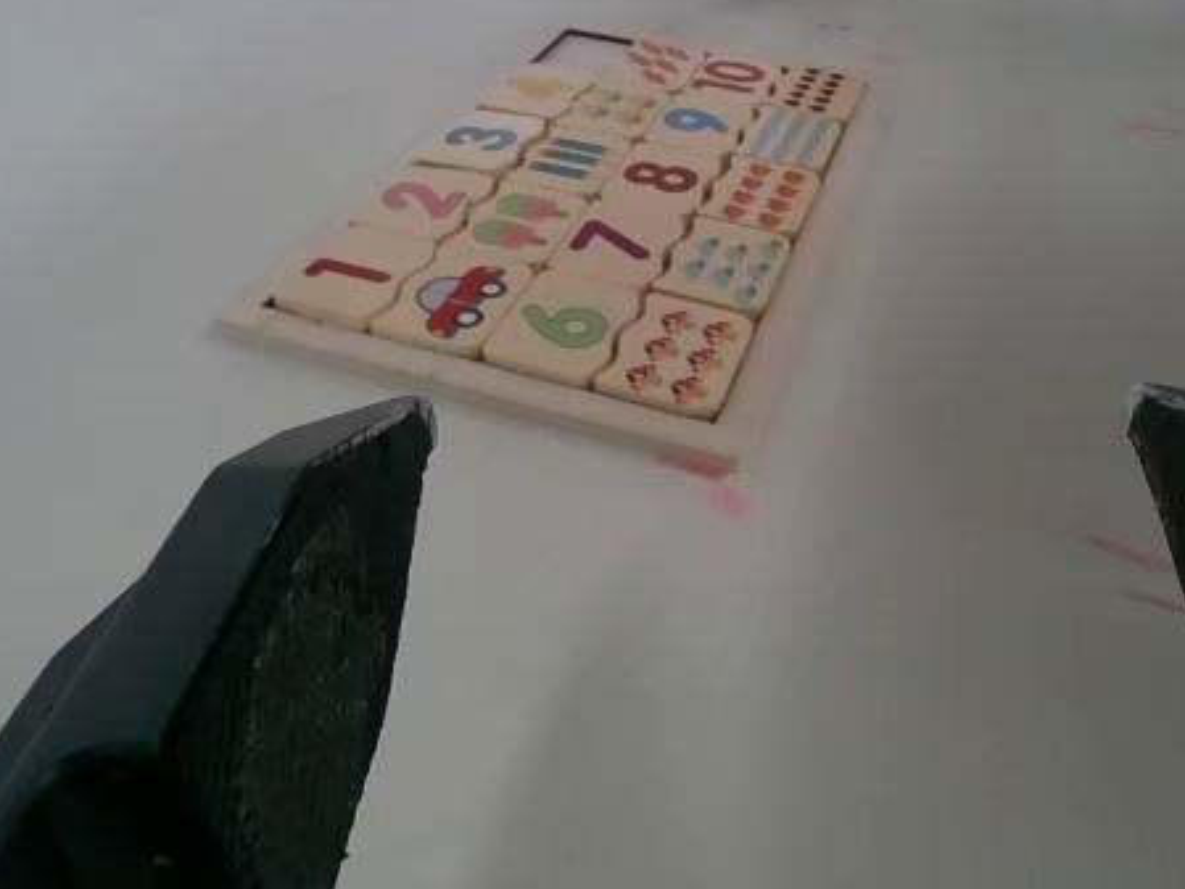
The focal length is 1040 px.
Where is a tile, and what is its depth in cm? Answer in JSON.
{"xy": [682, 352], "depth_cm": 24.1}
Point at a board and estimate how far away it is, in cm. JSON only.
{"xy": [595, 254], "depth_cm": 26.9}
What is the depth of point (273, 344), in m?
0.238
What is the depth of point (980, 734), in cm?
17.0
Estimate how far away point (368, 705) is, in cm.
8.2
